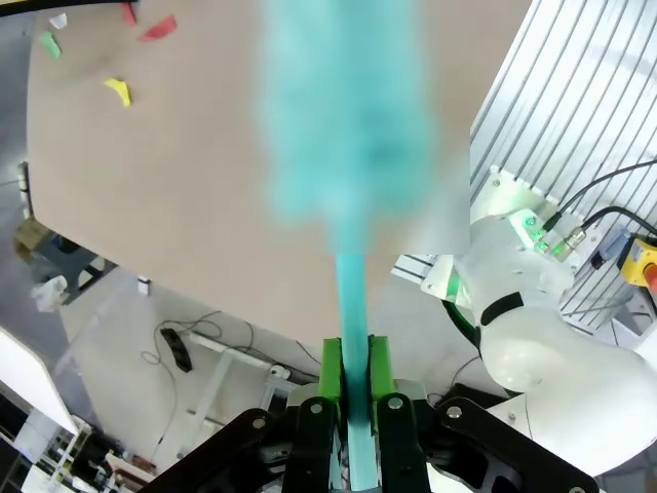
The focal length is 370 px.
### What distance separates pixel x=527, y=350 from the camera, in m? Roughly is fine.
0.34 meters

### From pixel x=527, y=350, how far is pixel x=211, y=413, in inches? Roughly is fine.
101 inches

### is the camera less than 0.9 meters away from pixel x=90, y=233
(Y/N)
Y

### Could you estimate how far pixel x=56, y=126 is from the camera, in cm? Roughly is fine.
41 centimeters

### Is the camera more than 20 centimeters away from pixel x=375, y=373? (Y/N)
N

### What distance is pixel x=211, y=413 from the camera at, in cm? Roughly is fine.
243 centimeters

